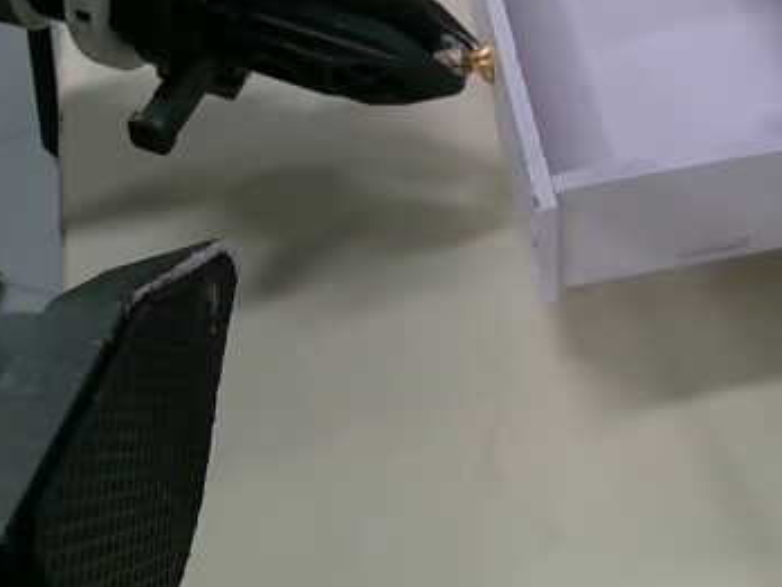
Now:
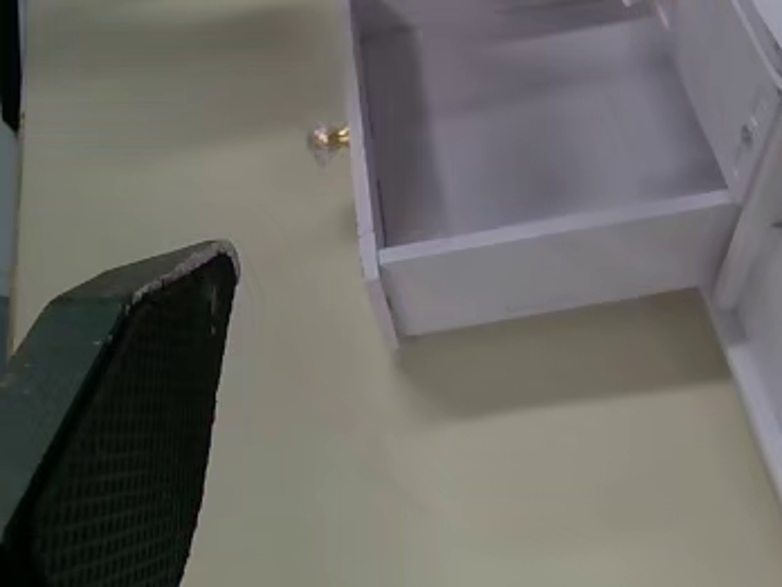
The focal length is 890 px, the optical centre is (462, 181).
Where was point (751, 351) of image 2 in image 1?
out of view
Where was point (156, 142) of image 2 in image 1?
[207, 135]
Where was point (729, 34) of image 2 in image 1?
out of view
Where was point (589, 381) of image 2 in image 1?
[723, 365]
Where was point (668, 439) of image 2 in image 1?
out of view
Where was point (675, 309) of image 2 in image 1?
out of view
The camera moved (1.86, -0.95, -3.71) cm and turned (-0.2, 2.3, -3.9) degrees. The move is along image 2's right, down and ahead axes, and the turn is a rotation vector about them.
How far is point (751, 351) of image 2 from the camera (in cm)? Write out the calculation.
In image 1: out of view, so can't triangulate
Estimated depth ≈ 27.9 cm
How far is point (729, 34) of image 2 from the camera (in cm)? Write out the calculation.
In image 1: out of view, so can't triangulate
Estimated depth ≈ 23.8 cm
